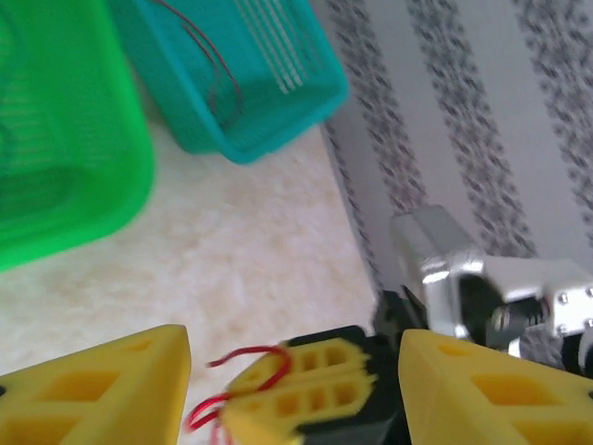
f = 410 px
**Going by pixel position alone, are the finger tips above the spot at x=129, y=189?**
No.

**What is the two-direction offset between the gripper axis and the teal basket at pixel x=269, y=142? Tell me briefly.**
Move 0.028 m to the left and 0.072 m down.

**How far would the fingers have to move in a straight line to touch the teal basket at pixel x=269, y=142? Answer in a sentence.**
The distance from the fingertips to the teal basket at pixel x=269, y=142 is 0.367 m.

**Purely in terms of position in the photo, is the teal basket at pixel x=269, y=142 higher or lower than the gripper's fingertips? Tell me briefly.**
In the photo, the teal basket at pixel x=269, y=142 appears higher than the gripper's fingertips.

